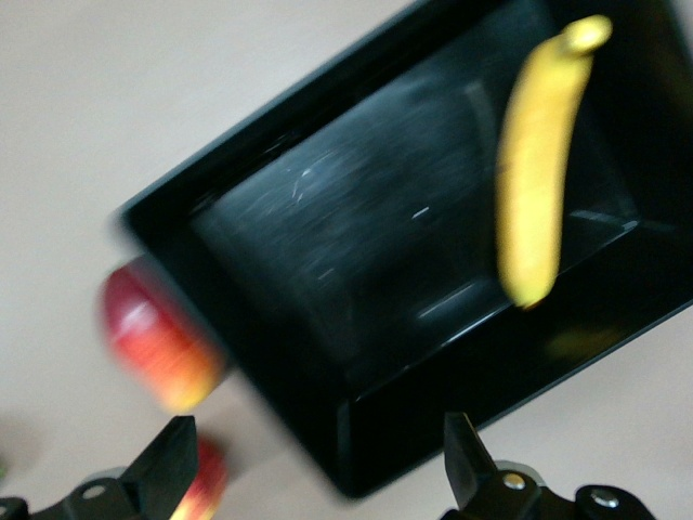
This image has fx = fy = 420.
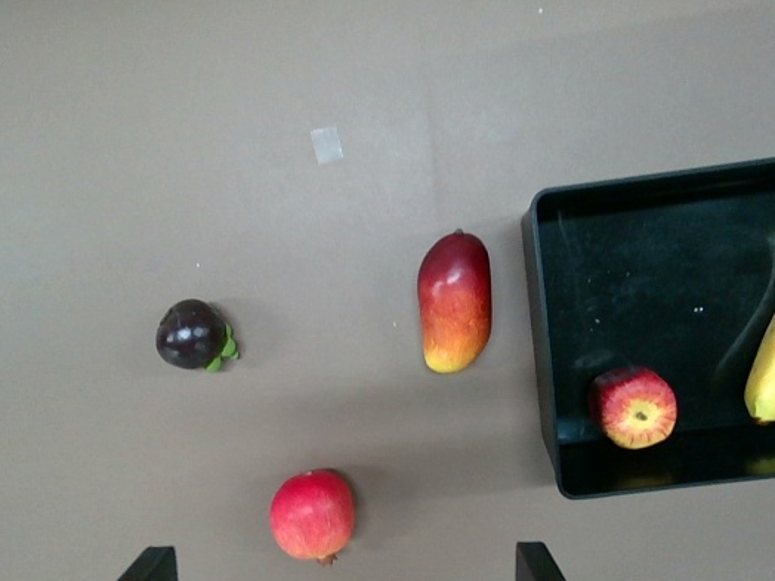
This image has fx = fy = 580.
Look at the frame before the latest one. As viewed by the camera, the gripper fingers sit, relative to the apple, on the right.
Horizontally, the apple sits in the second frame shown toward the right.
